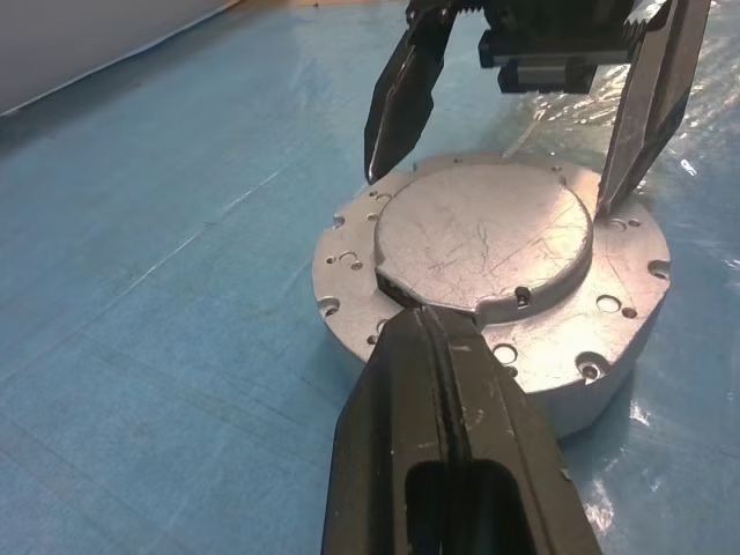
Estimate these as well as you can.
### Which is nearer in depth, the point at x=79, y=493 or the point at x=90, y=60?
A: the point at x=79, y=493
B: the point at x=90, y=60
A

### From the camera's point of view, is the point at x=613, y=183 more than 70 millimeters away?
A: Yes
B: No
A

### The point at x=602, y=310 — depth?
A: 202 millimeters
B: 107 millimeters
B

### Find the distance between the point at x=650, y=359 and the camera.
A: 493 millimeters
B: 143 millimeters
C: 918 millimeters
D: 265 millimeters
B

